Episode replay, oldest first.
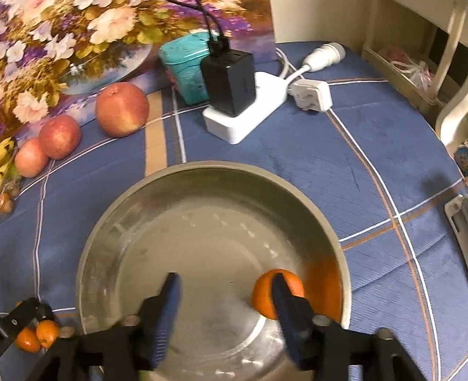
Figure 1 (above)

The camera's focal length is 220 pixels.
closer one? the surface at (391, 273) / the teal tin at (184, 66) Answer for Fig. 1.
Between the surface at (391, 273) and the teal tin at (184, 66), the one that comes first in depth is the surface at (391, 273).

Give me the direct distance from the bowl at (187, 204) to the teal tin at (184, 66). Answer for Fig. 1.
The Euclidean distance from the bowl at (187, 204) to the teal tin at (184, 66) measures 16.9 centimetres.

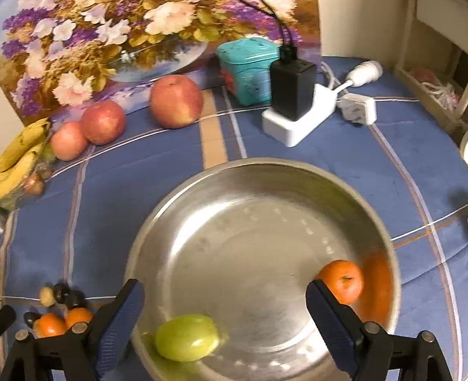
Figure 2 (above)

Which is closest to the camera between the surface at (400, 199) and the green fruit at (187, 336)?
Measured from the camera, the closer of the surface at (400, 199) and the green fruit at (187, 336) is the green fruit at (187, 336).

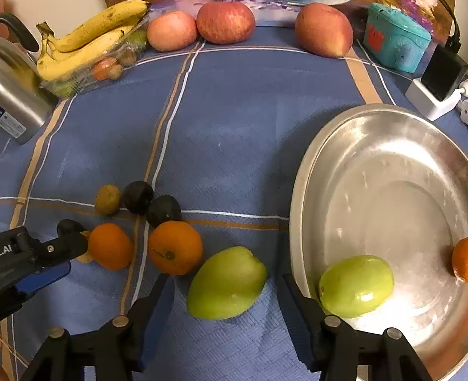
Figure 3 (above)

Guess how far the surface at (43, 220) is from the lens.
Along the camera's viewing axis, the surface at (43, 220) is 18.2 centimetres out.

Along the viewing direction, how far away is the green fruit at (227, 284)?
The range from the camera to the green fruit at (227, 284) is 11.3 centimetres.

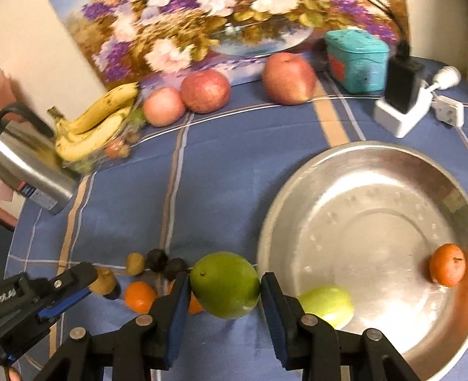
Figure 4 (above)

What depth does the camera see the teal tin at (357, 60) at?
The image puts the teal tin at (357, 60) at a depth of 22.8 centimetres.

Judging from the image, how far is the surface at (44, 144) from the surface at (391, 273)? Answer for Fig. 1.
A straight line from the surface at (44, 144) to the surface at (391, 273) would be 47.9 centimetres long.

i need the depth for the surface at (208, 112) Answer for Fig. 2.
The range from the camera to the surface at (208, 112) is 31.1 centimetres.

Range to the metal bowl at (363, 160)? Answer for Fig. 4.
From the lens, the metal bowl at (363, 160) is about 19.6 centimetres away.

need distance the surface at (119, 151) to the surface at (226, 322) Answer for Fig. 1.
Taking depth into account, the surface at (119, 151) and the surface at (226, 322) are 24.2 centimetres apart.

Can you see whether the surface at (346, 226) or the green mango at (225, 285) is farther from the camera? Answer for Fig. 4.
Seen from the camera, of the surface at (346, 226) and the green mango at (225, 285) the further one is the surface at (346, 226).

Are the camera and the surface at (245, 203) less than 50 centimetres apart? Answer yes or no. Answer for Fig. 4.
Yes.

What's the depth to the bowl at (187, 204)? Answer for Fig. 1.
The distance between the lens and the bowl at (187, 204) is 21.1 centimetres.

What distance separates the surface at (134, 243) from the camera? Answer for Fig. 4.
The image puts the surface at (134, 243) at a depth of 25.2 centimetres.

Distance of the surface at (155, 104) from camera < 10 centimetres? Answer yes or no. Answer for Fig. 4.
No.

